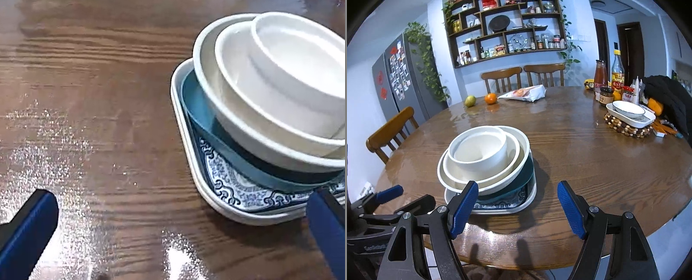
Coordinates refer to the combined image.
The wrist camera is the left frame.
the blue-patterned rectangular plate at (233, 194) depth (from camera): 7 inches.
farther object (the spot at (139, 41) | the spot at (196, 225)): The spot at (139, 41).
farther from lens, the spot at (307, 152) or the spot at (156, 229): The spot at (156, 229).
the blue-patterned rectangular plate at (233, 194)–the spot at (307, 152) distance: 2 inches.
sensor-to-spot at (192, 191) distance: 7 inches.
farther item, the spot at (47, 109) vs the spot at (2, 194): The spot at (47, 109).
